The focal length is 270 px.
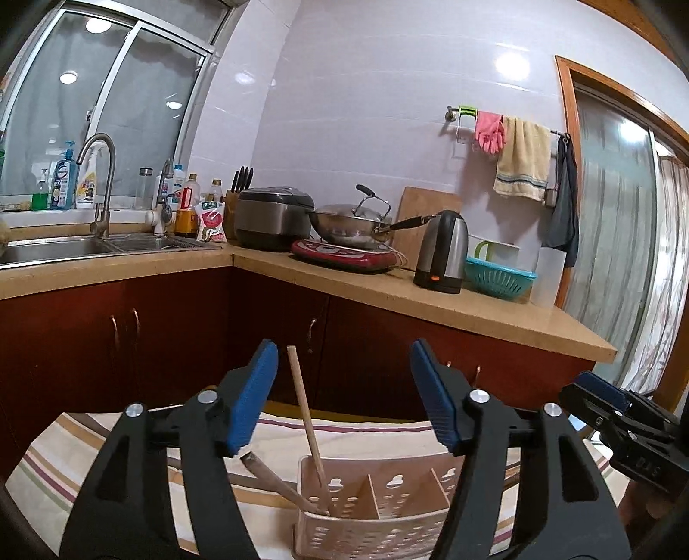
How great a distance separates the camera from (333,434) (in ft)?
1.28

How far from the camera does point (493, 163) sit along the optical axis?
0.93 metres

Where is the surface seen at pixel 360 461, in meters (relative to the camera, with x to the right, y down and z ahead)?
(0.012, 0.149, 0.178)

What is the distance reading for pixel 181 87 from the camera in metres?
0.97

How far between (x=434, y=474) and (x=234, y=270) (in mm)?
774

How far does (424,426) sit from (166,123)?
1638 millimetres

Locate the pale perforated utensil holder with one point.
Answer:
[370,524]

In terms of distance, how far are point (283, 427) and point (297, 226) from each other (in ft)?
2.37

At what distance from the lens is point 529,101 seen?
31.33 inches

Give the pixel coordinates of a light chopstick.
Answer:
[307, 420]

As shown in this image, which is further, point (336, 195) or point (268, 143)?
point (268, 143)

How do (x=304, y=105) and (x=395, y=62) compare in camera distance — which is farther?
(x=304, y=105)

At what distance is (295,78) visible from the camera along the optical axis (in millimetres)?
1263

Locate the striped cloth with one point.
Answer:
[65, 465]

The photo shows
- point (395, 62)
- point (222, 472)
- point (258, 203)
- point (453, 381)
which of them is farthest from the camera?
point (395, 62)

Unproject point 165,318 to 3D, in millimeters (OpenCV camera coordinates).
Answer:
(-474, 108, 577)

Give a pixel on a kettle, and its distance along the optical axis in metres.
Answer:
(444, 254), 0.677 metres

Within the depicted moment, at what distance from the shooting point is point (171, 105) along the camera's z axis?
0.96 meters

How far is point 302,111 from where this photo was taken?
4.152ft

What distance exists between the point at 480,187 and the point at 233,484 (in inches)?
47.46

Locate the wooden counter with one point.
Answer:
[474, 306]

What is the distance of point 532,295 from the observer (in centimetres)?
79.0
